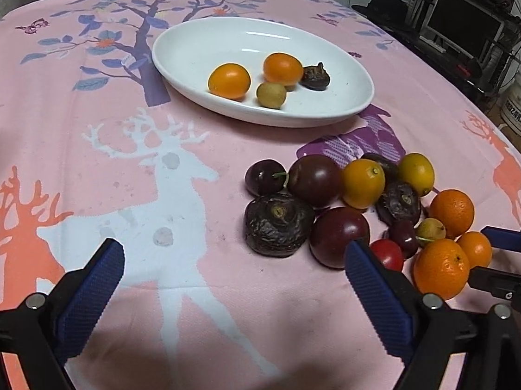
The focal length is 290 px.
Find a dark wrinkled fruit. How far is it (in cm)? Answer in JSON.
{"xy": [277, 226], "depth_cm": 16.5}
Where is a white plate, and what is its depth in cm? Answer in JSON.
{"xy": [192, 49], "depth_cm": 33.6}
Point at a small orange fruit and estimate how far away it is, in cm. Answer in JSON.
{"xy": [452, 207], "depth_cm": 17.8}
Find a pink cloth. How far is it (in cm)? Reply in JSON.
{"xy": [220, 352], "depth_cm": 12.7}
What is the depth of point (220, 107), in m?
0.231
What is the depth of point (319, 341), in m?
0.135
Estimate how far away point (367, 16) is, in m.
1.131
